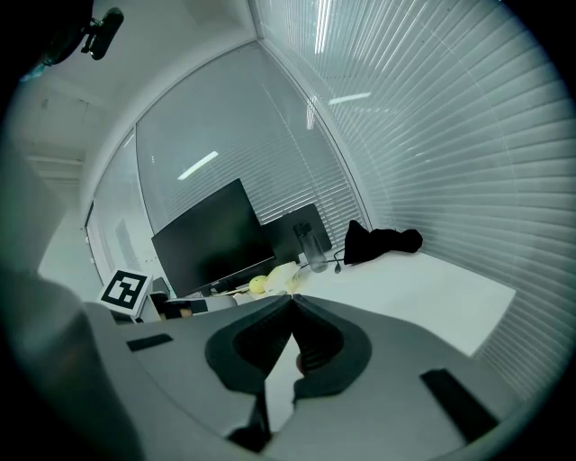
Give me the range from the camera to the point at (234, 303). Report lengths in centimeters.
about 19.0 centimeters
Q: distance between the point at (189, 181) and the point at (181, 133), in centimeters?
about 36.3 centimeters
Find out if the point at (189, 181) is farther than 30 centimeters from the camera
yes
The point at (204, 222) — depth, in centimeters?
about 52.2 centimeters
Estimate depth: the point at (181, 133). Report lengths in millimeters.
about 635 millimeters
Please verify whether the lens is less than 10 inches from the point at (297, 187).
no
